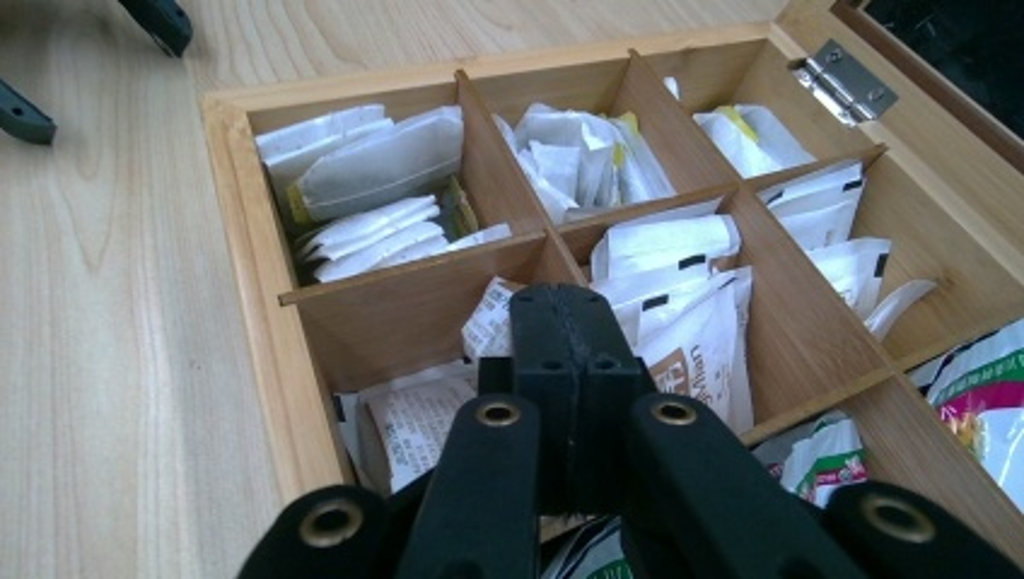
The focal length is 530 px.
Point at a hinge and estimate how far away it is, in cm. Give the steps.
Position in the image: (856, 95)
Edge pixels: (813, 56), (877, 115)
Apparent span = √((877 - 813)² + (115 - 56)²) = 87 px
Actual span ≈ 3.6 cm
Distance = focal length × actual span / apparent span = 530 × 3.6 / 87 = 21.9 cm
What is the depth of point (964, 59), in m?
1.639
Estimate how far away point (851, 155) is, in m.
0.185
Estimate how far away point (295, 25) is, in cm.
29.7
